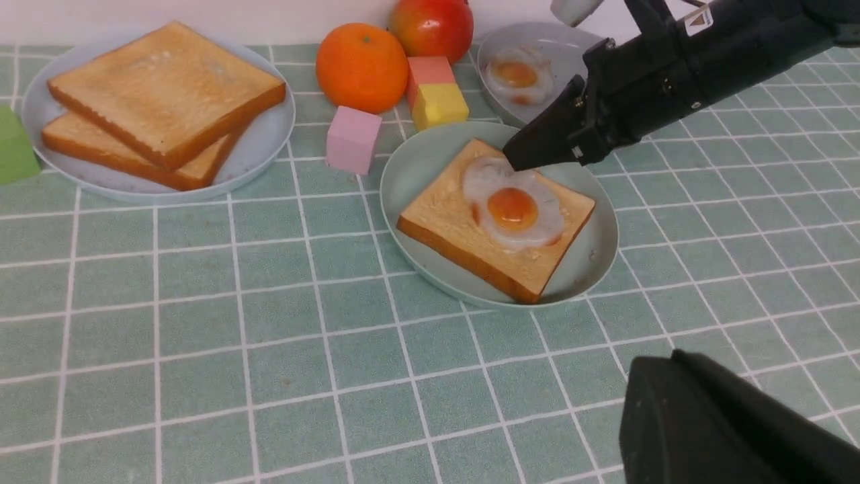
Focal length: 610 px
Operator: what is distance between the fried egg located at (514, 209) and the mint-green empty plate located at (409, 167)
Robot: around 0.104 meters
Operator: Depth to the fried egg located at (514, 209), please.
Robot: around 0.447 meters
Operator: Tell me the actual length of the fried egg located at (514, 209).
Robot: around 0.089 meters
